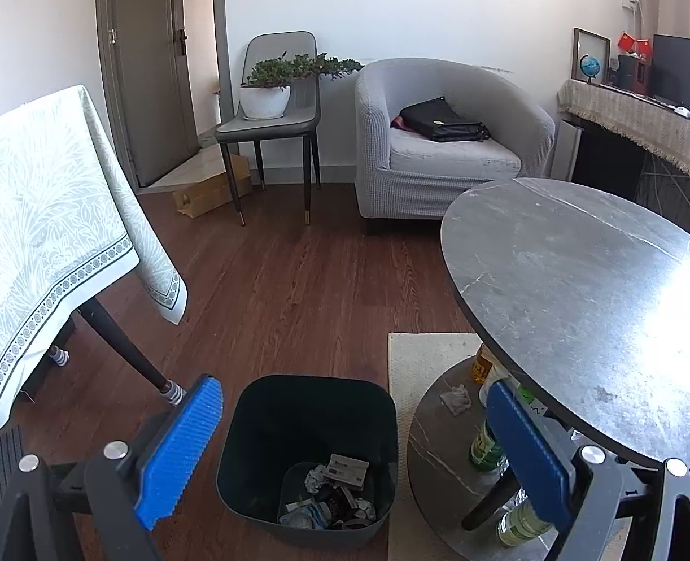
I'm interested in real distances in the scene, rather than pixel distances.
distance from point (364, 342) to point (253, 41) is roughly 147.6 cm
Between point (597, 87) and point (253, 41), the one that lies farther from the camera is point (253, 41).
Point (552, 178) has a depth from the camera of 154.6 cm.
